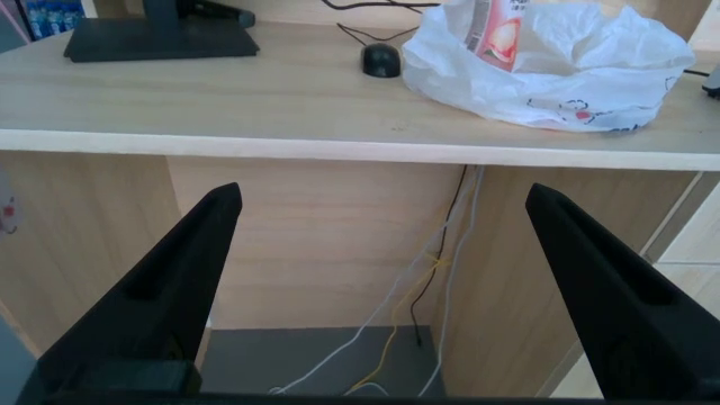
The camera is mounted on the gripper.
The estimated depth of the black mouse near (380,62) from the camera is 484 mm.
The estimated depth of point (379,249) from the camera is 1052 mm.
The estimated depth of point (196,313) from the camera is 94 mm.
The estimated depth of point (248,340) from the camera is 1194 mm.
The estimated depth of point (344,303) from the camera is 1199 mm.
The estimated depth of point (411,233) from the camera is 1019 mm.
